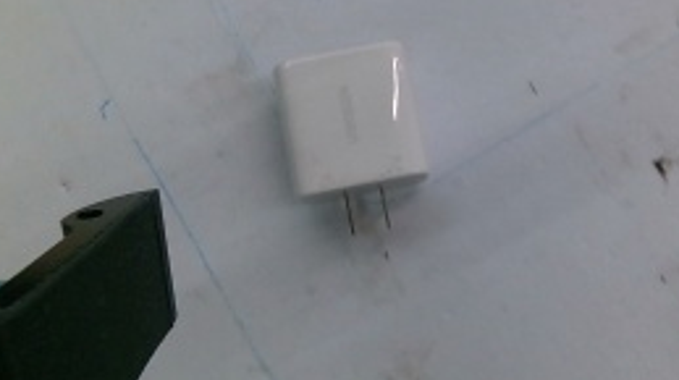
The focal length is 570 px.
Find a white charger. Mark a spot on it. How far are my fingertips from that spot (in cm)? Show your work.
Where the fingertips would meet: pixel (439, 236), depth ≈ 11.2 cm
White charger: pixel (347, 98), depth ≈ 19.3 cm
Ahead = object depth − fingertip depth = 19.3 − 11.2 = 8.1 cm
Right of the fingertips ≈ -2.4 cm
Down from the fingertips ≈ -4.2 cm
Straight-line distance = √(ahead² + right² + down²) = √(8.1² + (-2.4)² + (-4.2)²) = 9.4 cm
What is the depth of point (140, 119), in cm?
22.1
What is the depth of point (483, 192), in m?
0.22
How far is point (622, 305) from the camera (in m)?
0.21
